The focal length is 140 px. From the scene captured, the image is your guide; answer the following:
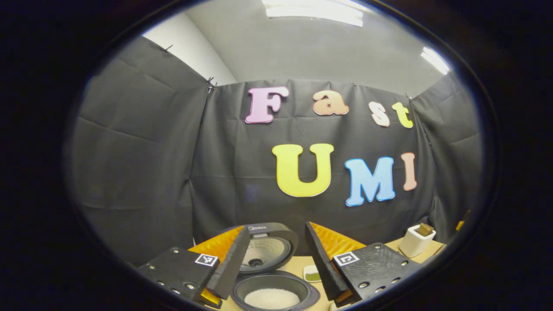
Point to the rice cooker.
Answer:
(276,295)

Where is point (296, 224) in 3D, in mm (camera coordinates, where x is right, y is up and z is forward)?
(117, -463, 725)

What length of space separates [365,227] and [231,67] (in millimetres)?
3439

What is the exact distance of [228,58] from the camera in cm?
192.7

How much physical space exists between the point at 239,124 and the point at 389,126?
1151 millimetres

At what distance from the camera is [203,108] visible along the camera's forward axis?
1.010m

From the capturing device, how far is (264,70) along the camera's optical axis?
229.1 centimetres

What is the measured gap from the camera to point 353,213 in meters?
0.703

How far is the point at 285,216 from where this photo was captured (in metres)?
0.740

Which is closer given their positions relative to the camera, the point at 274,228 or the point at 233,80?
the point at 274,228

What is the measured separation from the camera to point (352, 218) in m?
0.697

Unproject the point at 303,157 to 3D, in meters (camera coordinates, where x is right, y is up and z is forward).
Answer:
(0.159, -0.004, 0.829)

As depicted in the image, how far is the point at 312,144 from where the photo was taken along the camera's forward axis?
2.756ft

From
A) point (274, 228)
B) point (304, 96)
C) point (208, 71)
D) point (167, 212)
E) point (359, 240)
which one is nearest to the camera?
point (274, 228)

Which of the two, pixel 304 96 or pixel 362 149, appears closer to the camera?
pixel 362 149

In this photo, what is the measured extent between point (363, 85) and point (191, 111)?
4.894 feet

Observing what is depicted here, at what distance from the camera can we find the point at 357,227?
680 millimetres

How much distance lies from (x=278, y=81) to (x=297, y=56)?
154.5cm
